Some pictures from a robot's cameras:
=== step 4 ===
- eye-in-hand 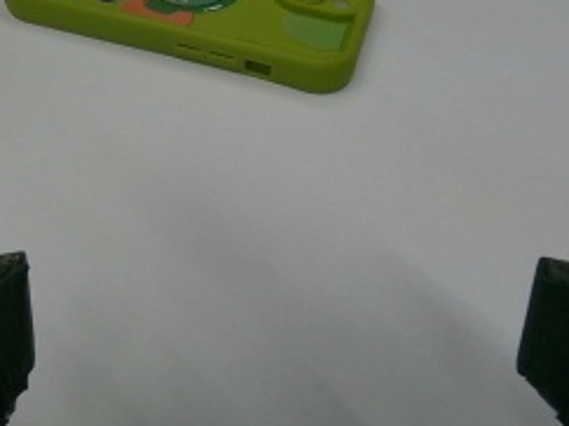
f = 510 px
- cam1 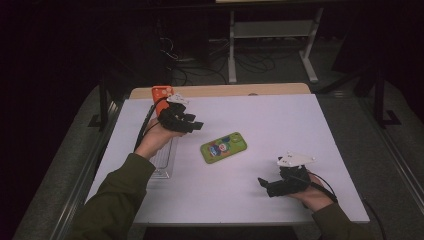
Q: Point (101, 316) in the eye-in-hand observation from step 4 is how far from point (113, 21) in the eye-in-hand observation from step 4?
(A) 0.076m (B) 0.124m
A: B
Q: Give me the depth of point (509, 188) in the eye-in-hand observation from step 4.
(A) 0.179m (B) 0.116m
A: A
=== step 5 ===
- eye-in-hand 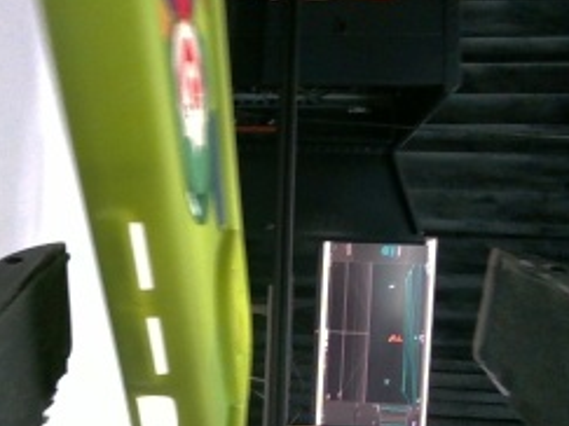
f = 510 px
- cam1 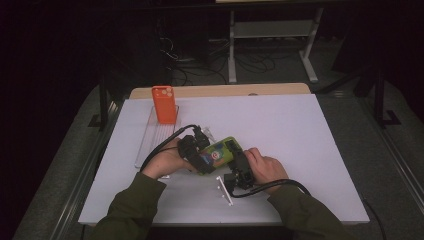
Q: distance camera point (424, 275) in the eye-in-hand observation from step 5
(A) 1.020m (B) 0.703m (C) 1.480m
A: C
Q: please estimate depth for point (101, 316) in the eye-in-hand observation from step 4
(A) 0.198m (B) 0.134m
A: B
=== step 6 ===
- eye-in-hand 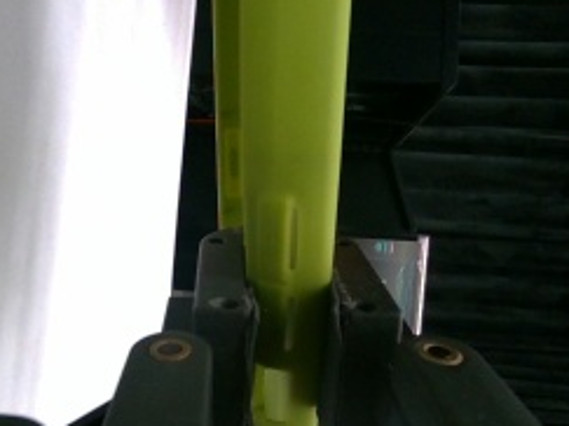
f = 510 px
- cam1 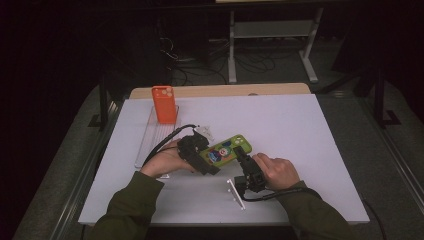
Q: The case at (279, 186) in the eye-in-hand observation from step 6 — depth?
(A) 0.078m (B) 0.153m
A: A
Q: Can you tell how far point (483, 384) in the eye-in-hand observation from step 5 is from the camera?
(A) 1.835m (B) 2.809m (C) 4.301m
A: A
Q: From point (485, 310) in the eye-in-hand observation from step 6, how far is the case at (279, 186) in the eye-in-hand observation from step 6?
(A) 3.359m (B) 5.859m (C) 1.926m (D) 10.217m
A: C
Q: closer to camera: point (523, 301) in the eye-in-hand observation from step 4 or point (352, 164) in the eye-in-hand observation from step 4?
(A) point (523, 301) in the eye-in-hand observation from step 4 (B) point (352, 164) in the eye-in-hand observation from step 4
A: A
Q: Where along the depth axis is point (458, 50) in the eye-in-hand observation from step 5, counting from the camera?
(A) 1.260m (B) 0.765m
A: A
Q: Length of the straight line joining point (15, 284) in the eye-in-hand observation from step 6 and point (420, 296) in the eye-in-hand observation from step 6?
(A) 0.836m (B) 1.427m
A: B
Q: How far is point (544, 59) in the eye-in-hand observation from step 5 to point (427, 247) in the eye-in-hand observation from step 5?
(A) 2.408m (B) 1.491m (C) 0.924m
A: C
